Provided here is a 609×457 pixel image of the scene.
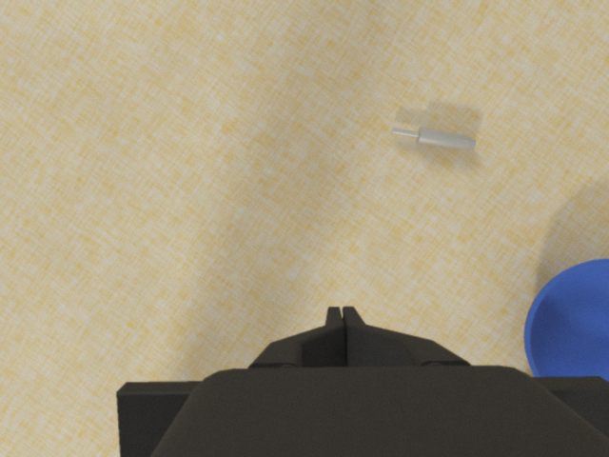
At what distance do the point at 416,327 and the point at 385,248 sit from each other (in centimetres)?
5.8

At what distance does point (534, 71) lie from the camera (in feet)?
0.816

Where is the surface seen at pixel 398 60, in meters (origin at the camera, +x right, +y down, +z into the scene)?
(0.062, -0.111, 0.250)

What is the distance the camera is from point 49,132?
25.6 cm

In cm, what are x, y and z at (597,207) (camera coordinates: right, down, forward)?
(19.5, -1.4, 25.2)

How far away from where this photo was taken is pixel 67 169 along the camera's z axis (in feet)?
0.841

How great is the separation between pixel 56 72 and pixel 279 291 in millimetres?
210

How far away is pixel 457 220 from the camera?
254mm

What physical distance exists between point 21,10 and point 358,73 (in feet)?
0.752

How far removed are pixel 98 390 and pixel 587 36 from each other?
407 millimetres

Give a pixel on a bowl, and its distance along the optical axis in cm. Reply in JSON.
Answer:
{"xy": [571, 324], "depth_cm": 25.1}

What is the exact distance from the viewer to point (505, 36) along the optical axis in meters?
0.248

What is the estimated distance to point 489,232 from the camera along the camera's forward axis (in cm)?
25.4

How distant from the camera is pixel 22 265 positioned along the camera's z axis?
10.23 inches

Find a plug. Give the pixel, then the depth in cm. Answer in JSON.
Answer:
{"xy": [439, 138], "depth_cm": 24.1}

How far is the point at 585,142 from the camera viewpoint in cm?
25.0
